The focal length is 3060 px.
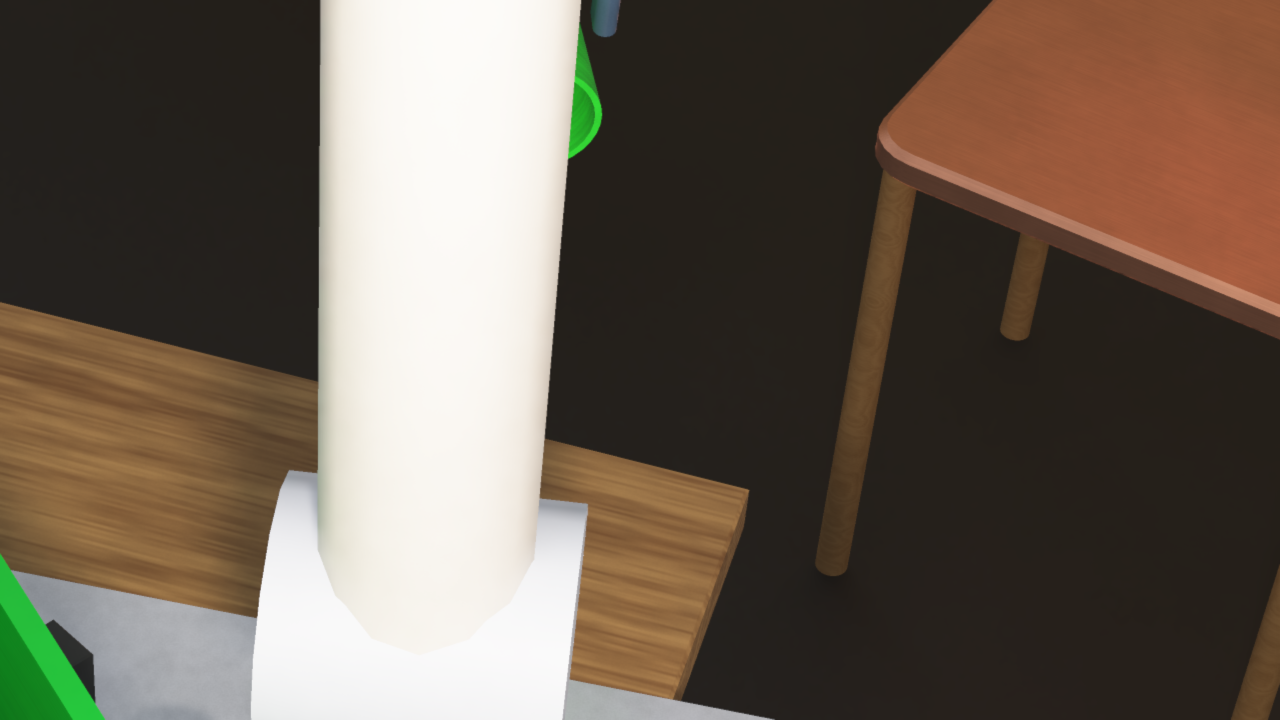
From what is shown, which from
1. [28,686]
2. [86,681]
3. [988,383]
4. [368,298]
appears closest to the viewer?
[368,298]

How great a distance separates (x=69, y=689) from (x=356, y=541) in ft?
0.419

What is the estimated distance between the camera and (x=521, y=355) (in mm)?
1059

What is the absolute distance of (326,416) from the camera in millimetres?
1098

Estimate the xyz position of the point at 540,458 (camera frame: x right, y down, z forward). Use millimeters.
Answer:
(-36, 36, 1122)

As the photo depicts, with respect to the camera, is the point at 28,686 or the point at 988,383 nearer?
the point at 28,686

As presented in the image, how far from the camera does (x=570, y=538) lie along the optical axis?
3.855ft

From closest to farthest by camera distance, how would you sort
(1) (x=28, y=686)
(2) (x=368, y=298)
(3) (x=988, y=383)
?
(2) (x=368, y=298) < (1) (x=28, y=686) < (3) (x=988, y=383)

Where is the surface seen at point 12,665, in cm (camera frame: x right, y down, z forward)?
(-24.5, 11.9, 119.4)

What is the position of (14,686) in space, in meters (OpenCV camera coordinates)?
(-0.245, 0.128, 1.201)

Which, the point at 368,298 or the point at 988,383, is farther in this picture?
the point at 988,383

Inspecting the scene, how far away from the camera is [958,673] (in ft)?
8.397

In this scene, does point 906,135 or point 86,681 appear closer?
point 86,681

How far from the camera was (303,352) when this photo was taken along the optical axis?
2.792 metres

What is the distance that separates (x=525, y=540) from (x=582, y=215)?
6.055 feet

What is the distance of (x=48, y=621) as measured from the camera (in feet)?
4.615

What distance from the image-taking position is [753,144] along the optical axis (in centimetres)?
308.7

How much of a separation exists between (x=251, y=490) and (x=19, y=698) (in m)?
0.297

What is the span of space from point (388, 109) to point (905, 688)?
1641mm

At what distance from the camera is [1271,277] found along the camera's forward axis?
225.3 centimetres

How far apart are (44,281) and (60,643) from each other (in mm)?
1535

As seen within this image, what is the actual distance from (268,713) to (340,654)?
0.128 ft

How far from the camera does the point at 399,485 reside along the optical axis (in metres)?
1.090
